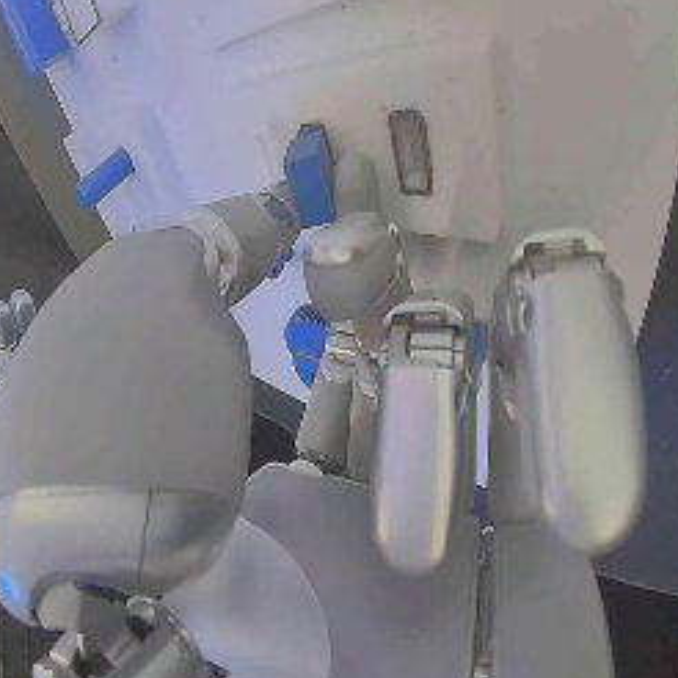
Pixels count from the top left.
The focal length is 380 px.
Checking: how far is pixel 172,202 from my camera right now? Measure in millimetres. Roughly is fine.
202 mm.
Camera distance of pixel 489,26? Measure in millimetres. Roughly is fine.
77 mm.
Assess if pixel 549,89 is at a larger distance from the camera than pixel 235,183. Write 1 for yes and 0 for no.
0
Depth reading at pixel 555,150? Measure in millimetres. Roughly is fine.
89 mm.
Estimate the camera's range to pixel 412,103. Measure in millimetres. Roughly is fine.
96 mm.
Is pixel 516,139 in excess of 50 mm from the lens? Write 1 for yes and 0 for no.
1
